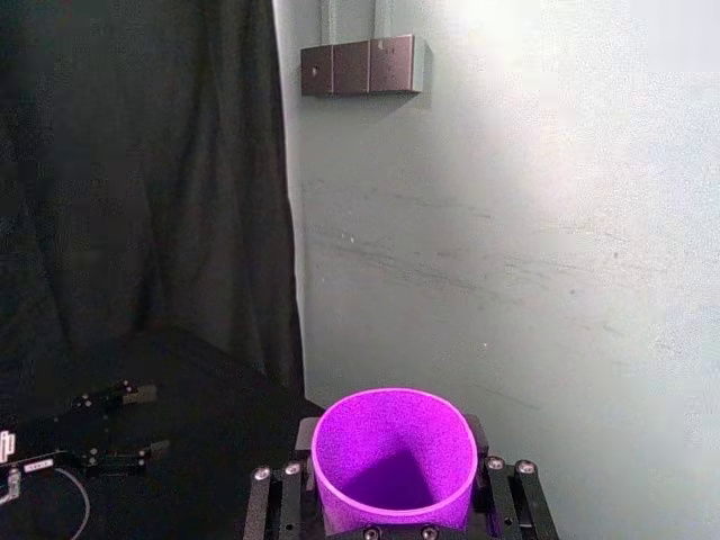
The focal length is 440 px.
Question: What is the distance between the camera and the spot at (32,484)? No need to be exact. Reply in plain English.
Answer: The range from the camera to the spot at (32,484) is 519 mm.

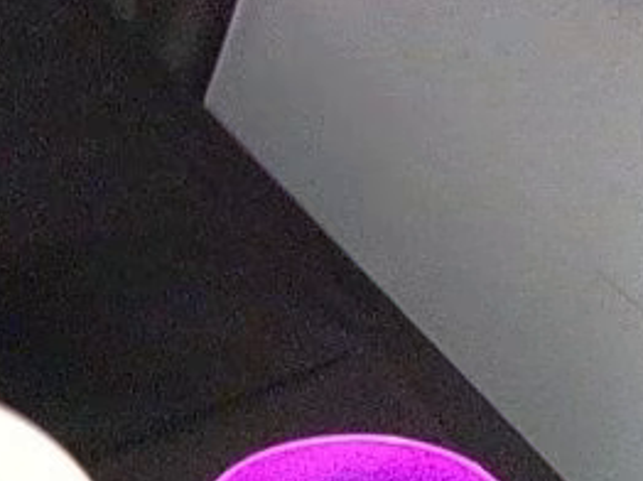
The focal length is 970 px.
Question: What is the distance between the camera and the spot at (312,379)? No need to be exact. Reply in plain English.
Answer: The range from the camera to the spot at (312,379) is 474 mm.

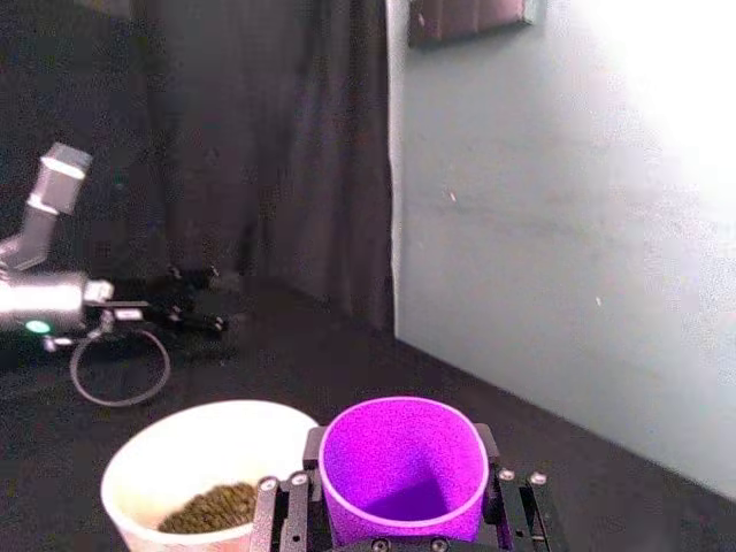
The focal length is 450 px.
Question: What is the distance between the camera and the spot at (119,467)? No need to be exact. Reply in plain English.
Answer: The range from the camera to the spot at (119,467) is 278 mm.

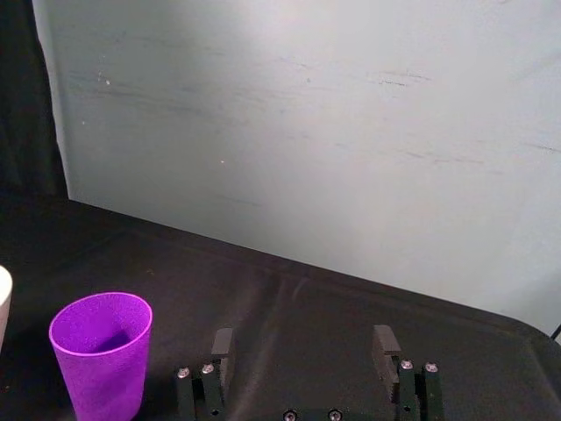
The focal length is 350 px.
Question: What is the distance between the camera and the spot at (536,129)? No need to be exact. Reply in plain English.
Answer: The range from the camera to the spot at (536,129) is 610 mm.

